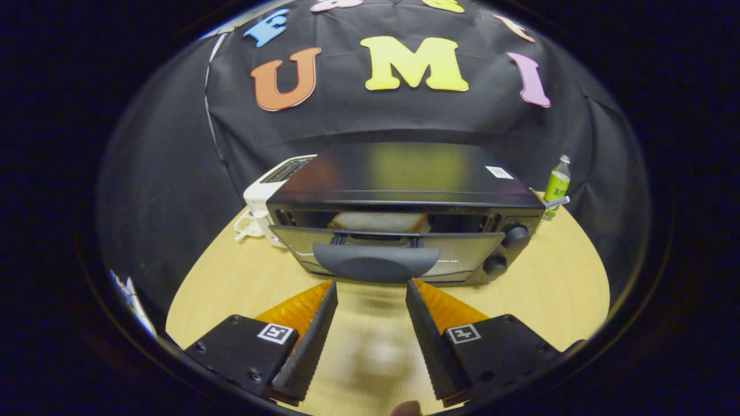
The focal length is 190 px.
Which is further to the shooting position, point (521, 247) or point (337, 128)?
point (337, 128)

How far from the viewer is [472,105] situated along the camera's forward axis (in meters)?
0.469

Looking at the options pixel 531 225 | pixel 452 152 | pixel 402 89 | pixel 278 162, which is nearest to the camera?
pixel 531 225

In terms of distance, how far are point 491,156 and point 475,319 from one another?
30.1cm

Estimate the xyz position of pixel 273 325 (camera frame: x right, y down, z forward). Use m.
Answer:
(-0.050, 0.065, 0.063)

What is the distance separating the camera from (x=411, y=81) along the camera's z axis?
46.1 cm

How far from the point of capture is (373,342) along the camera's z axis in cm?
20.4

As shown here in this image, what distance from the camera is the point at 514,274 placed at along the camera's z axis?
26.7 centimetres

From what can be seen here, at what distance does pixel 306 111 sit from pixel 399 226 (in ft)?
2.048

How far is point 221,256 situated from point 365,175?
17.92 inches

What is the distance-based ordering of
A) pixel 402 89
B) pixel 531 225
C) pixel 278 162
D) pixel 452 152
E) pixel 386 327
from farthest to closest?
pixel 278 162, pixel 402 89, pixel 452 152, pixel 386 327, pixel 531 225

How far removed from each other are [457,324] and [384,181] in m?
0.177

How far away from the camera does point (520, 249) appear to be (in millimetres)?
176

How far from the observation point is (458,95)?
0.459 meters

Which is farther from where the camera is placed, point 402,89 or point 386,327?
point 402,89

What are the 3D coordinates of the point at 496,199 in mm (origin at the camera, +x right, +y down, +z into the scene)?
(125, -13, 162)

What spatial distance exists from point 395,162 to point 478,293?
0.945 feet

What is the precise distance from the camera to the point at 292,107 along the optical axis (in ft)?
1.761

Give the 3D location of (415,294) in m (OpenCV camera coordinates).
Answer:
(0.029, 0.069, 0.118)

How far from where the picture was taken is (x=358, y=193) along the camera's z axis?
0.622ft

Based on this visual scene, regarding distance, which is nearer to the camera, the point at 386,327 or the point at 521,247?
the point at 521,247

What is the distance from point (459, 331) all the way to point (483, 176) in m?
0.209

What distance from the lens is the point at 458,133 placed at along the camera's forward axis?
1.761ft
